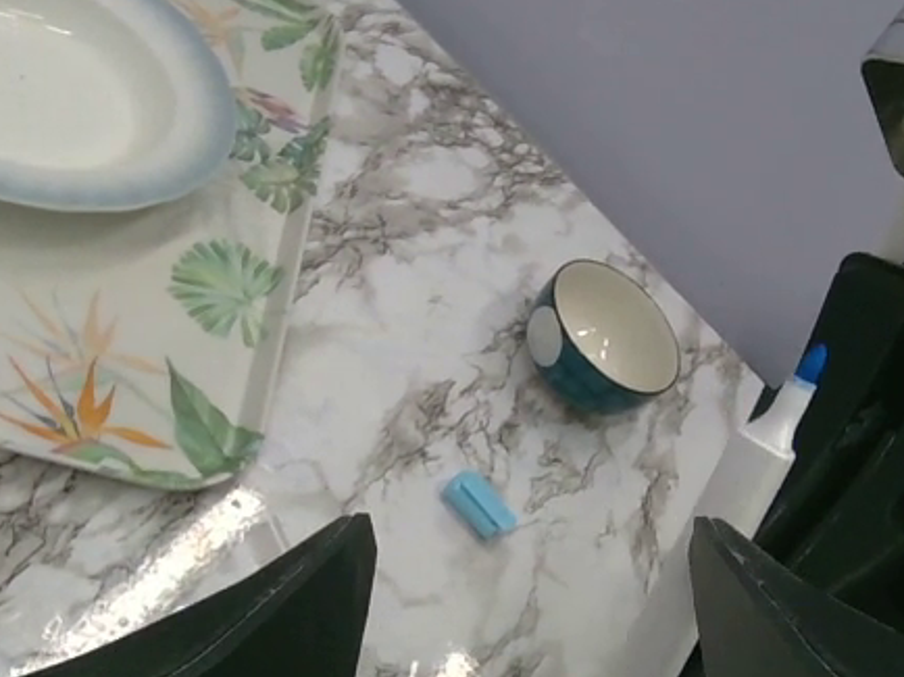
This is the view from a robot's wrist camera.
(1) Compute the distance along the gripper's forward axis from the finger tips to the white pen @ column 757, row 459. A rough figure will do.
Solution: 13 millimetres
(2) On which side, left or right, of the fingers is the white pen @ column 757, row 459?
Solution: Right
